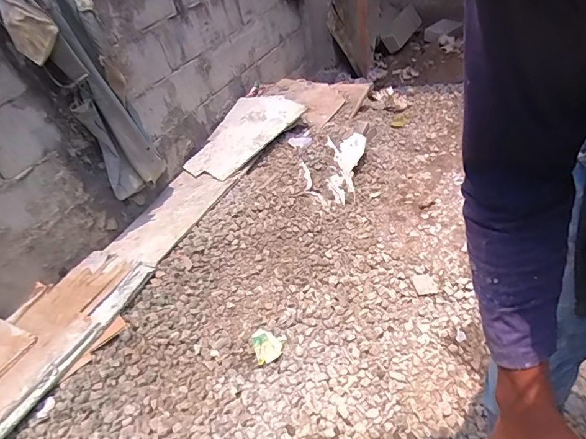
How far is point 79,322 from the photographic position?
3.843ft

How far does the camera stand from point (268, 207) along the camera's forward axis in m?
1.500

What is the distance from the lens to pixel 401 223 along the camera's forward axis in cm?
152.6

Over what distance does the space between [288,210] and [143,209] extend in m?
0.651

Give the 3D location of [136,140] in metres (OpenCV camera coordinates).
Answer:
(-0.619, -0.314, 1.552)

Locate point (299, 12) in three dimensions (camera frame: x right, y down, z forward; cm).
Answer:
(4.1, -127.2, 238.9)

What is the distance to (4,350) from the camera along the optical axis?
112.4cm

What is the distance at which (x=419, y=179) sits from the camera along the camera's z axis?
1705mm

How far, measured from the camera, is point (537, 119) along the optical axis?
0.975 feet

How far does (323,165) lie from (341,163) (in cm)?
8.8

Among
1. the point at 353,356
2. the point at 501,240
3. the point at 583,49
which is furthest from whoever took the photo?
the point at 353,356

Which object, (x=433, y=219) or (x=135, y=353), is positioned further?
(x=433, y=219)

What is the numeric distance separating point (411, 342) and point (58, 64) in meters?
1.372

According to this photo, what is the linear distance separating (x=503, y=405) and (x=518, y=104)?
289 mm

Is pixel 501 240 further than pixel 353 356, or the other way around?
pixel 353 356

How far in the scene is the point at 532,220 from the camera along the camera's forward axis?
0.346 meters

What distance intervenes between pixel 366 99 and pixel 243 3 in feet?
2.647

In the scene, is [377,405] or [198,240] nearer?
[377,405]

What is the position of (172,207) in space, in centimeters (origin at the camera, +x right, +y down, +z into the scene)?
(-51.1, -5.1, 166.2)

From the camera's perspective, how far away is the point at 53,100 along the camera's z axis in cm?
126.8

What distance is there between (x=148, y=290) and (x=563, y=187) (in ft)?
3.941

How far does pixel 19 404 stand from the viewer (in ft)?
3.279

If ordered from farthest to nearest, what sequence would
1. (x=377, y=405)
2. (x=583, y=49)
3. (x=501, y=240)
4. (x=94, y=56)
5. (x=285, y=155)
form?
(x=285, y=155) → (x=94, y=56) → (x=377, y=405) → (x=501, y=240) → (x=583, y=49)
